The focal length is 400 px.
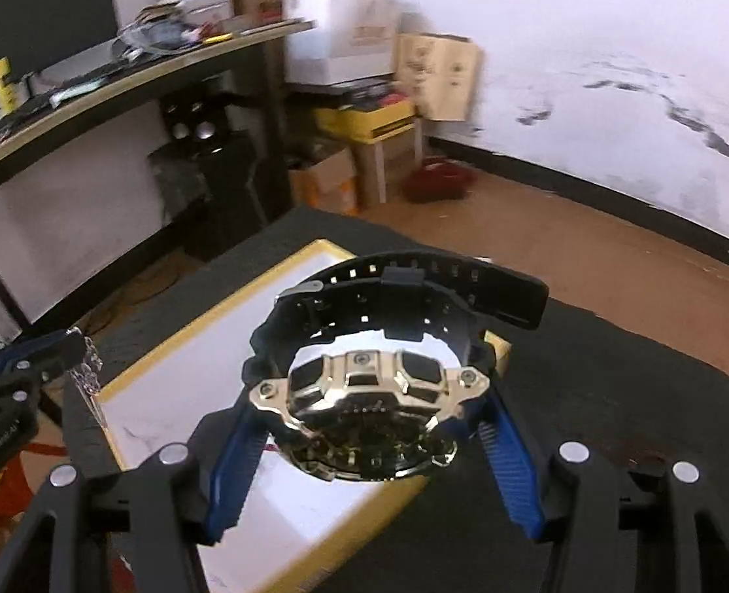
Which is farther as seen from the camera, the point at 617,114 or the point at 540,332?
the point at 617,114

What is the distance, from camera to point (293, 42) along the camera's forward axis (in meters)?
1.135

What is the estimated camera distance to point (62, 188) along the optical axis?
0.980 m

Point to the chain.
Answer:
(89, 374)

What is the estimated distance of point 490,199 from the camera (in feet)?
4.873

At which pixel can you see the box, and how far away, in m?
[163, 408], 0.380 m

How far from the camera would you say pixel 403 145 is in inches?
55.77

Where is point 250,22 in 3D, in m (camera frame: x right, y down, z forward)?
(-0.317, -0.732, 0.867)

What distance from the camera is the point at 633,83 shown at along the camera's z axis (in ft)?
3.297

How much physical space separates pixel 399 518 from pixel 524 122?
59.59 inches

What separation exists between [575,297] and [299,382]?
3.885ft

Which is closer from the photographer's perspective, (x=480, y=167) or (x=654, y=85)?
(x=654, y=85)

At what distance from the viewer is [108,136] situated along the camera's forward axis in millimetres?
1028

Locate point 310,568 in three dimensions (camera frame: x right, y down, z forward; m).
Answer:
(-0.040, 0.194, 0.236)

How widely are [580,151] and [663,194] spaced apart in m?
0.372

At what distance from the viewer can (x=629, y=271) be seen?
44.65 inches

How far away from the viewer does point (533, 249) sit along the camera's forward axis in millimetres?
1255

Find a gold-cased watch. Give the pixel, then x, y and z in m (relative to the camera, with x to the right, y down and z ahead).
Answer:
[373, 417], at (0.002, 0.028, 0.090)

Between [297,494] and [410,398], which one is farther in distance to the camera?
[297,494]

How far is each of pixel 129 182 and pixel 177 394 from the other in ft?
3.611
